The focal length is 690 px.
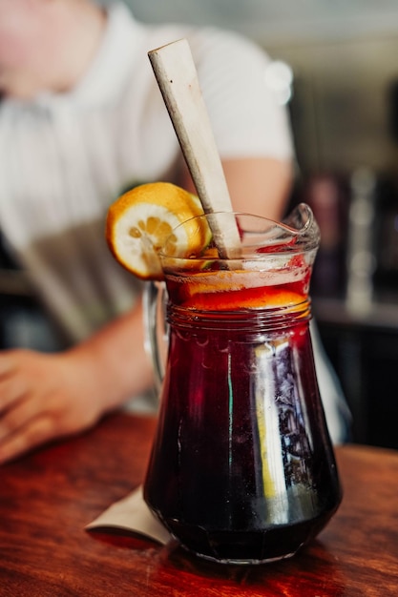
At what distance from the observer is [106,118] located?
132 centimetres

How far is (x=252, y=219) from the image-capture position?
614 mm

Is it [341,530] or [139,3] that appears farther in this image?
[139,3]

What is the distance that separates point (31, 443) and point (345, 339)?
1.47m

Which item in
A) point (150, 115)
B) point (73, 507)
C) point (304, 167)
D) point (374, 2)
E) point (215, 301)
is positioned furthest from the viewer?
point (304, 167)

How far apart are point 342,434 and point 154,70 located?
805 mm

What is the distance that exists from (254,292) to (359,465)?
34 centimetres

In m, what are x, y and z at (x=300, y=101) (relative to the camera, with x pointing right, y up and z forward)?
(0.39, 0.76, 2.65)

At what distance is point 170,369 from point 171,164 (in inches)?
30.1

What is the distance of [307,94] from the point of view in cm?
265

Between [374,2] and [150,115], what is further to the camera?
[374,2]

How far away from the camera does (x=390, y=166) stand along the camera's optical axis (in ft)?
8.45

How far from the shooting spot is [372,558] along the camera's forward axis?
57cm

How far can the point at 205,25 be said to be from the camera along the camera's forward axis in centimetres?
247

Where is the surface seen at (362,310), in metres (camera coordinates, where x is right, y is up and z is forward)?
(0.50, -0.04, 2.11)

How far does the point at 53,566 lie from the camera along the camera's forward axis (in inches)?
22.5

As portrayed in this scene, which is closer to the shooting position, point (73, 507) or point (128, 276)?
point (73, 507)

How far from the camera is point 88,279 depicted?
141 centimetres

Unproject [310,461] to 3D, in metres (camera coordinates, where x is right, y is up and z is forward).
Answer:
(0.09, -0.13, 0.54)

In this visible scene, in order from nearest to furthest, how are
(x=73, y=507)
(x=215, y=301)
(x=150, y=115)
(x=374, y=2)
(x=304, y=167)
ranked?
(x=215, y=301) < (x=73, y=507) < (x=150, y=115) < (x=374, y=2) < (x=304, y=167)

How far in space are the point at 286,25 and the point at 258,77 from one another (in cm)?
145

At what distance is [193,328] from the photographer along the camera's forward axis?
545mm

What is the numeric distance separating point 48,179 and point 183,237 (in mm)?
912
